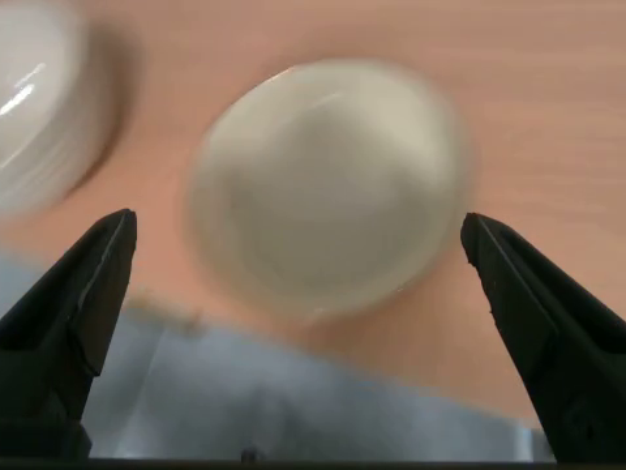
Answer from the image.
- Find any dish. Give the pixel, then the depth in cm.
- (x=326, y=183), 21.4 cm
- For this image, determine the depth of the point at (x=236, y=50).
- Roughly 26.4 cm
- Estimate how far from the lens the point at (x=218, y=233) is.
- Roughly 21.2 cm
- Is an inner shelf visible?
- No
